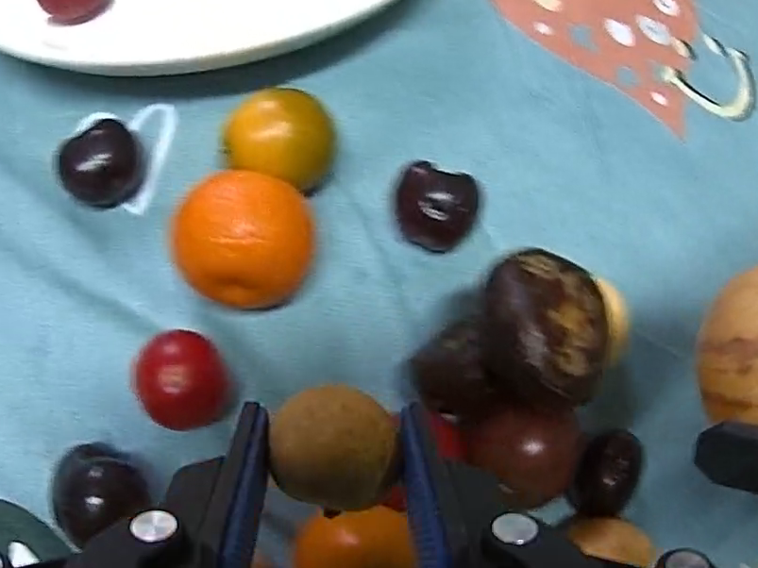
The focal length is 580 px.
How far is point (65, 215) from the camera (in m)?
0.199
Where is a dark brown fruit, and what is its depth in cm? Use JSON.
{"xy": [545, 324], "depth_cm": 14.2}
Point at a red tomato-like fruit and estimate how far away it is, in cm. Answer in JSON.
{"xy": [181, 380], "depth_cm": 16.0}
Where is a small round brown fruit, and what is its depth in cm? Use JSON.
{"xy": [332, 448], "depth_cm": 10.7}
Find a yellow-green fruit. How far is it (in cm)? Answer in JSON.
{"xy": [280, 137], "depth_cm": 18.7}
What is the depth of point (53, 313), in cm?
18.7
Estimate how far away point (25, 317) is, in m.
0.185
